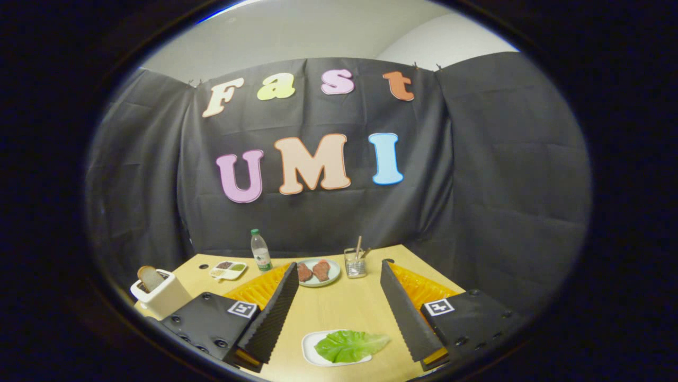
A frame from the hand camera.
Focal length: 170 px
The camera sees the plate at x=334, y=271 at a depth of 660 mm.
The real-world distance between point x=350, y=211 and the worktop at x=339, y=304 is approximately 575 mm.
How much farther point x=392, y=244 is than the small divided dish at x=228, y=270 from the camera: 362 mm.
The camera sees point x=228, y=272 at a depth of 572 mm.
